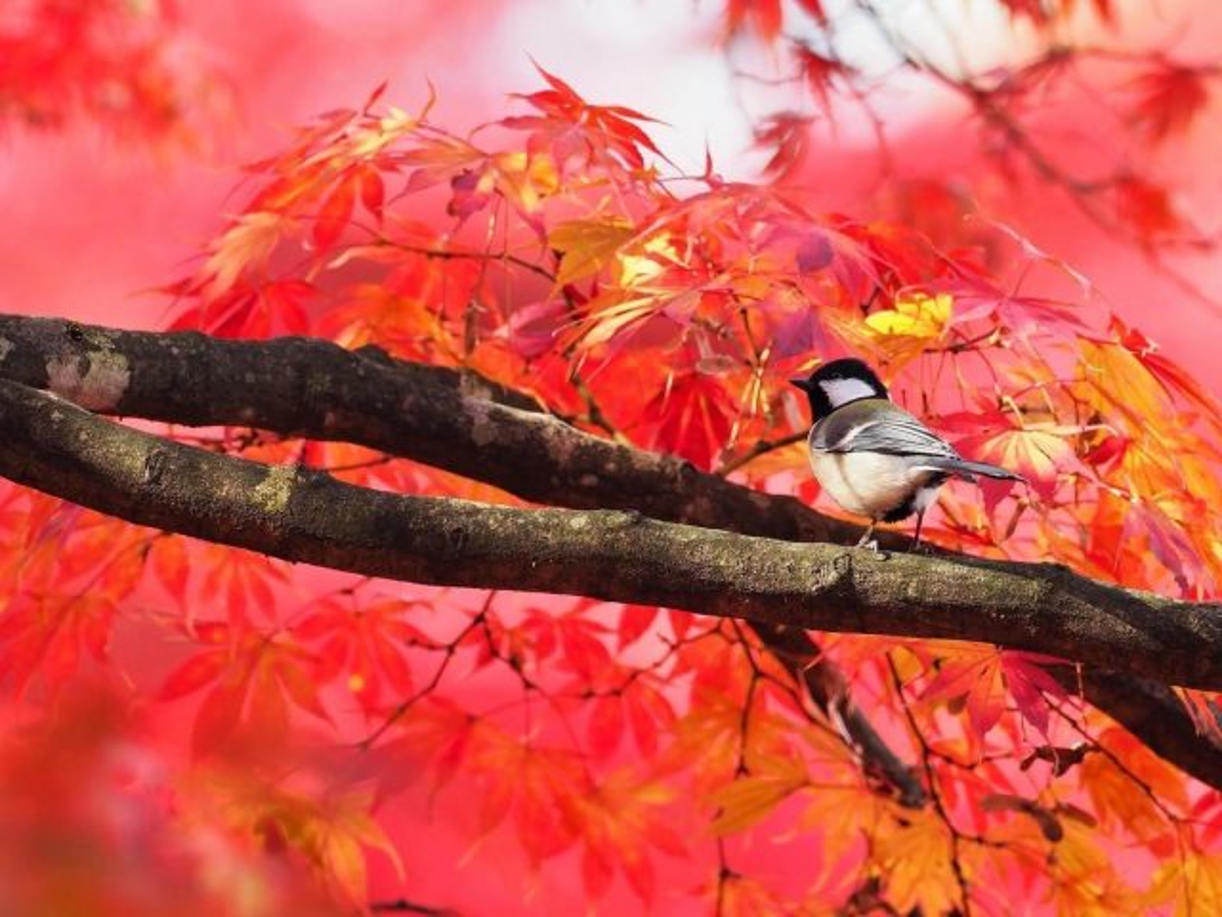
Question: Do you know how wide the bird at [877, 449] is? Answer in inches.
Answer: Looks like 2.2 inches.

